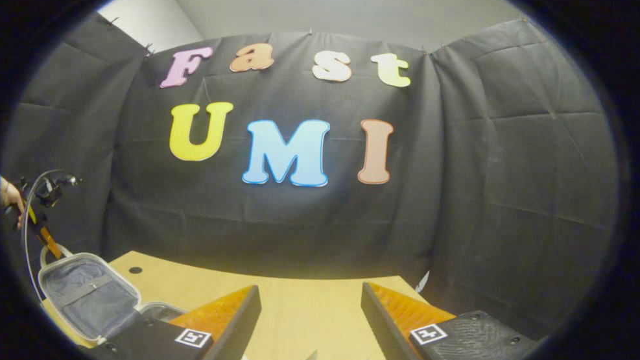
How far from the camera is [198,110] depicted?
78.3cm

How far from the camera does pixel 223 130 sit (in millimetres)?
787

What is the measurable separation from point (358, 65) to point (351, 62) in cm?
3.7

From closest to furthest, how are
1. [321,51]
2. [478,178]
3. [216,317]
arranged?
[216,317]
[478,178]
[321,51]

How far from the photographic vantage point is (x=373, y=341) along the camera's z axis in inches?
13.31

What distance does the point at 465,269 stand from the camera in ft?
2.008

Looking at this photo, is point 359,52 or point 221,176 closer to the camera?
point 221,176

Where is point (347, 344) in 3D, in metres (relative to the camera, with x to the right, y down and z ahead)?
(0.072, 0.424, 0.331)

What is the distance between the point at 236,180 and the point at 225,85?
521 millimetres

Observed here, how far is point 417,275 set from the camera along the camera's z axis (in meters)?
0.800

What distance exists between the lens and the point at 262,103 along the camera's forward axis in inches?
31.98

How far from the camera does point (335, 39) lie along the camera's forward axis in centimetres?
87.9

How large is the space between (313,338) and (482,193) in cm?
80.5

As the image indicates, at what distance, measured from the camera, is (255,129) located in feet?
2.623

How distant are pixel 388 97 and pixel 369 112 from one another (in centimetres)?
14.6

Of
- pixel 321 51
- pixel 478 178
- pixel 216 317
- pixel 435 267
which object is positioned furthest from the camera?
pixel 321 51

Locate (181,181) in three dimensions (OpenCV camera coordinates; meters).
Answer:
(-0.588, -0.001, 0.747)

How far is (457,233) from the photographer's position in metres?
0.702

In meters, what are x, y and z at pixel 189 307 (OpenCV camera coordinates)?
(-0.350, 0.385, 0.373)

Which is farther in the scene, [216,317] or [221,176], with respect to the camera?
[221,176]

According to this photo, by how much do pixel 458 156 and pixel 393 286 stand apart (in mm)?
670

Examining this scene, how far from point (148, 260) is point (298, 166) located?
0.758 meters
